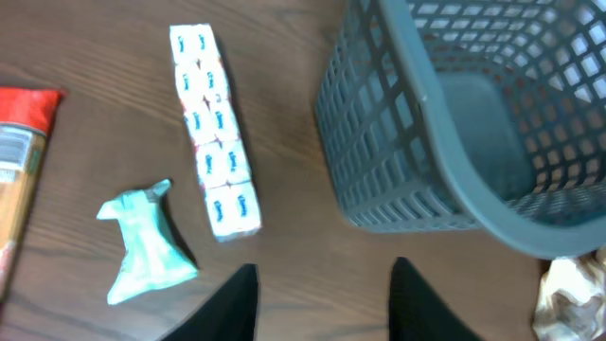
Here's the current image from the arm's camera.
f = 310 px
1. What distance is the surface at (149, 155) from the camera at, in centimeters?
39.1 centimeters
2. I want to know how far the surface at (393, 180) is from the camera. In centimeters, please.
25.2 centimeters
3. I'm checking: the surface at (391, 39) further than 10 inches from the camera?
No
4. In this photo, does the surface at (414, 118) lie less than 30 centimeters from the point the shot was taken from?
Yes
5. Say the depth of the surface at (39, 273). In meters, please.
0.324 meters
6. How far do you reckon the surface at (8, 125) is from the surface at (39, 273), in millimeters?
162 millimeters
